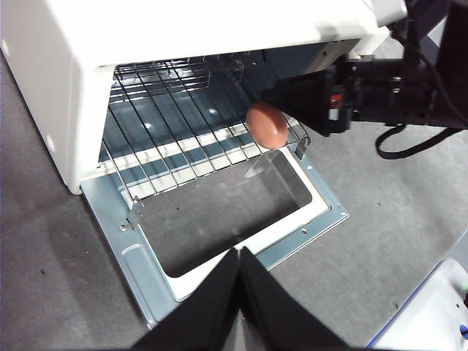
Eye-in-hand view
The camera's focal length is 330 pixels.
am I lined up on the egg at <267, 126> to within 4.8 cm yes
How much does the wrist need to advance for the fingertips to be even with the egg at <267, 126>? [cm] around 26.8 cm
